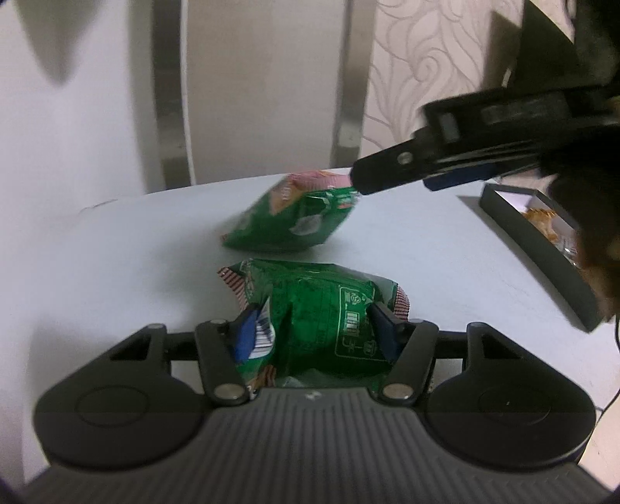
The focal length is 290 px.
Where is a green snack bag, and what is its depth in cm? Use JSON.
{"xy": [298, 214], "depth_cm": 22.9}
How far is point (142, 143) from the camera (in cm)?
44.2
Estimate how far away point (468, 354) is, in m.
0.071
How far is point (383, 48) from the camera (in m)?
0.495
